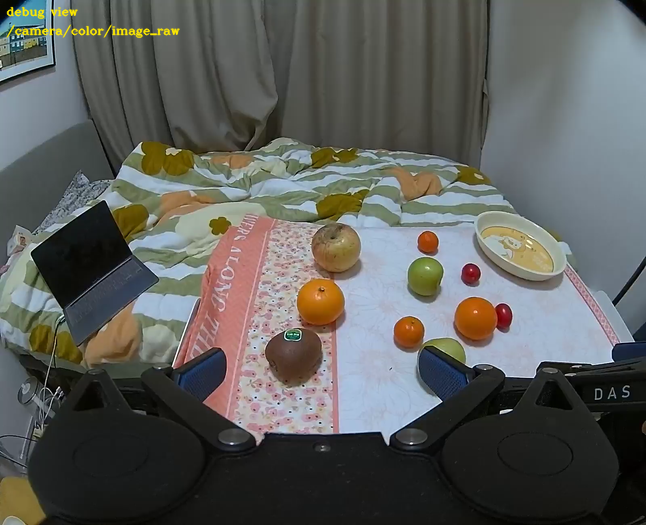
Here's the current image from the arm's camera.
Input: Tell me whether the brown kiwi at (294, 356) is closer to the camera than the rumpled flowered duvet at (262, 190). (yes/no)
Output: Yes.
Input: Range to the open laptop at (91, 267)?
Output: 27.7 inches.
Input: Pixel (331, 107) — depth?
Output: 54.2 inches.
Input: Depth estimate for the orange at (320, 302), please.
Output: 13.9 inches.
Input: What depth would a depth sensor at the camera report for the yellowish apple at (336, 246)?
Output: 16.2 inches.
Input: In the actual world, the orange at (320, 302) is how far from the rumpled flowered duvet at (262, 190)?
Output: 31.4 inches.
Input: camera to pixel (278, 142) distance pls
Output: 53.7 inches.
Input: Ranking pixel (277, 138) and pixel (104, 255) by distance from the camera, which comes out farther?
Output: Pixel (277, 138).
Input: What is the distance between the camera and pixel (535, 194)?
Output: 39.6 inches.
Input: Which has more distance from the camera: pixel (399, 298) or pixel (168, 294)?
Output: Pixel (168, 294).
